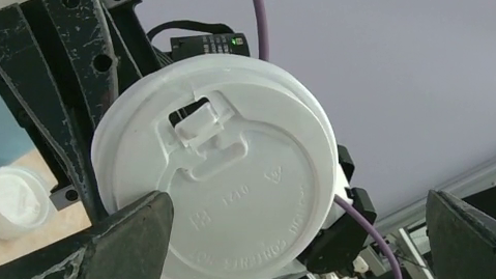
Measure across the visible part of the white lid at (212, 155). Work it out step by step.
True size ~ 7.6 cm
Endpoints: (146, 78), (297, 254)
Size in the image = sqrt((297 - 146)**2 + (254 - 78)**2) = 232 px
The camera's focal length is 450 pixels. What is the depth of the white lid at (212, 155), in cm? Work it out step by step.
Distance = focal length * true size / size in the image = 450 * 7.6 / 232 = 14.7 cm
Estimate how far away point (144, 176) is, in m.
0.138
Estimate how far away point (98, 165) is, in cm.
13.7
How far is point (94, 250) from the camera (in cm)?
9.4
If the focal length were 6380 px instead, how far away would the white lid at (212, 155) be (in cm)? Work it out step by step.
Distance = focal length * true size / size in the image = 6380 * 7.6 / 232 = 209.0 cm
